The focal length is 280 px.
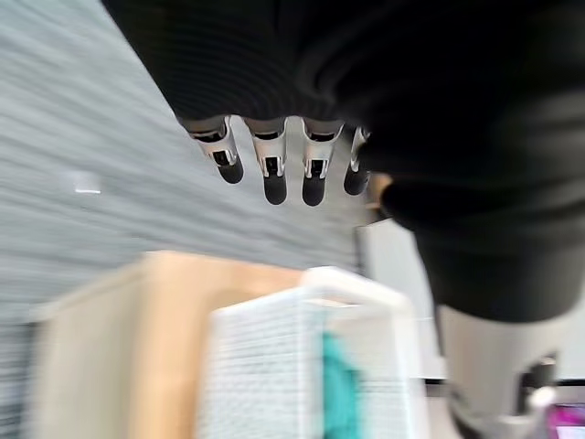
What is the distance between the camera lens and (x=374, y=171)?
0.070m

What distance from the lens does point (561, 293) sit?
0.198 ft

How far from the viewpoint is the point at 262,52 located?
2.36 inches

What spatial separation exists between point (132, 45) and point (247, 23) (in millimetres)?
27

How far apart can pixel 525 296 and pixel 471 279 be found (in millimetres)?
11

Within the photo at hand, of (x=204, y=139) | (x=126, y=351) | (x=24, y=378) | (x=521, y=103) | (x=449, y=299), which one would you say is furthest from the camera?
(x=24, y=378)

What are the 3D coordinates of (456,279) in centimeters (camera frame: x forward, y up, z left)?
(6.8, -1.0, -3.8)

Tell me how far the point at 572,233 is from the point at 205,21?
0.081 meters

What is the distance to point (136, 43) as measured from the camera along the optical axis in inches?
2.37

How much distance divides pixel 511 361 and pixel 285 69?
88mm

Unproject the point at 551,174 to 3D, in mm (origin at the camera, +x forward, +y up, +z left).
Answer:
(51, 11, -45)

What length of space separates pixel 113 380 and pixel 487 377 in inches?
13.97

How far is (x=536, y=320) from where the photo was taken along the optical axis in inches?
2.53

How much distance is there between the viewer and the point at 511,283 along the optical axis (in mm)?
62

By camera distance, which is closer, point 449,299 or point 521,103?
point 521,103

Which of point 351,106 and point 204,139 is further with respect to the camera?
point 204,139

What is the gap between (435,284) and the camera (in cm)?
7.5

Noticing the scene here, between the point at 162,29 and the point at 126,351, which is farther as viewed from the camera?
the point at 126,351

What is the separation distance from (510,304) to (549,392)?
1.26 inches

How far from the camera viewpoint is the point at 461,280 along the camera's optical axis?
6.8cm

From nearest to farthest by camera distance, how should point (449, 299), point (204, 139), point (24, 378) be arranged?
point (449, 299) → point (204, 139) → point (24, 378)

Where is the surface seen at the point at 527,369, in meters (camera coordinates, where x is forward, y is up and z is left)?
(0.070, -0.033, -0.056)

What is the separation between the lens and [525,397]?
7.3 cm
